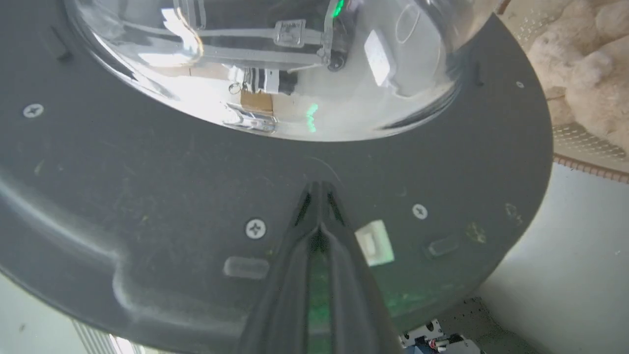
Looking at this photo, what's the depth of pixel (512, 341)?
42.1 cm
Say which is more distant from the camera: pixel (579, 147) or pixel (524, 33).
Pixel (524, 33)
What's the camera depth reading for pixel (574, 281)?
38.2 cm
